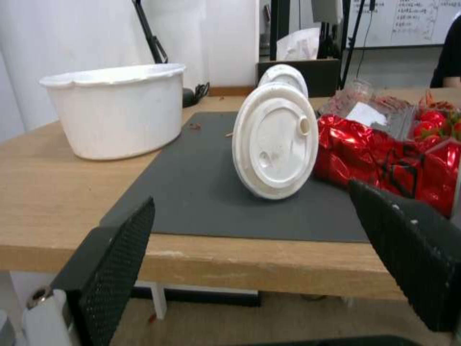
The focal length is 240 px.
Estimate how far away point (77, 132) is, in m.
0.348
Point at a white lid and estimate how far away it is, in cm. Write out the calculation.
Pixel: (276, 130)
Edges: (232, 139), (317, 142)
Apparent size = √((317 - 232)² + (142 - 139)²) = 85 px
Physical size ≈ 8.7 cm
Depth = focal length × physical size / apparent size = 240 × 8.7 / 85 = 24.6 cm
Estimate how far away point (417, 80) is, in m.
2.579
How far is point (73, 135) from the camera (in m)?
0.357
